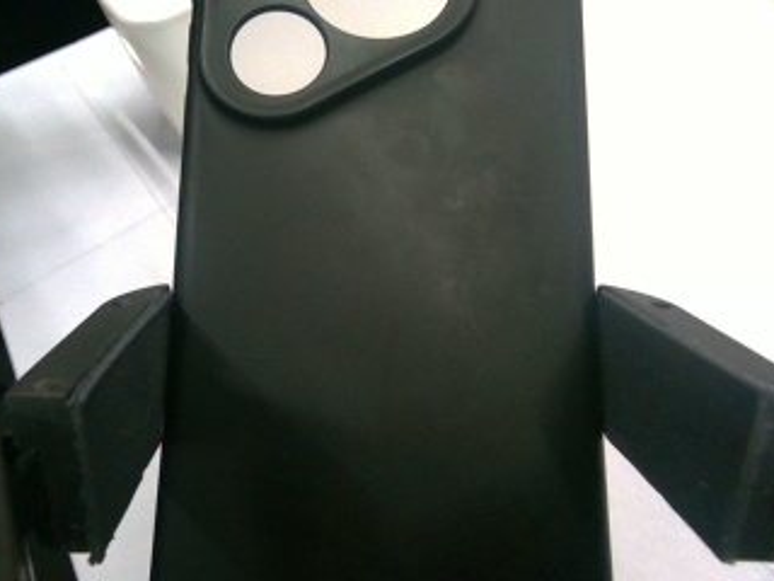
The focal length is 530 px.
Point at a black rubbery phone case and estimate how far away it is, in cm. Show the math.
Pixel: (383, 439)
Opposite edges: (175, 290), (593, 290)
Apparent span = 593 − 175 = 418 px
True span ≈ 6.8 cm
Distance from the camera = focal length × true span / apparent span = 530 × 6.8 / 418 = 8.6 cm
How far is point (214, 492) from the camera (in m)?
0.081
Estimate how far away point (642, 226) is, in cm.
25.4
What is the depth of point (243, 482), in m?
0.081
